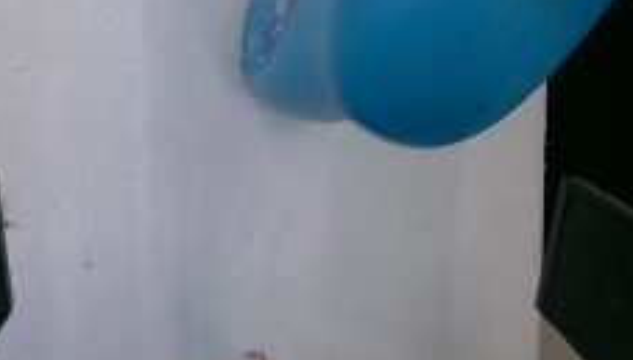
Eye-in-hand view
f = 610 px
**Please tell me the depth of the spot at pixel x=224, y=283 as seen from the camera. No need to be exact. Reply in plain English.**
The spot at pixel x=224, y=283 is at a depth of 11 inches.

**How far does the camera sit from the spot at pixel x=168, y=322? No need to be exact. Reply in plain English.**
The distance between the lens and the spot at pixel x=168, y=322 is 11 inches.

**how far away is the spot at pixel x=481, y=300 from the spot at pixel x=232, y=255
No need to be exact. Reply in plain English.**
The distance separating the spot at pixel x=232, y=255 and the spot at pixel x=481, y=300 is roughly 5 inches.

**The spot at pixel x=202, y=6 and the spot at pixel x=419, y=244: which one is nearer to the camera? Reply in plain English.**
Weighing the spot at pixel x=202, y=6 against the spot at pixel x=419, y=244 for camera distance, the nearer is the spot at pixel x=202, y=6.

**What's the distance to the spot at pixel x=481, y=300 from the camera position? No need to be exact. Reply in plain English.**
The distance between the camera and the spot at pixel x=481, y=300 comes out to 13 inches.

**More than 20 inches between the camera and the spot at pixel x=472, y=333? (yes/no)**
no

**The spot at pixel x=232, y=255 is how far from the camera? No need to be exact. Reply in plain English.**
The spot at pixel x=232, y=255 is at a depth of 11 inches.

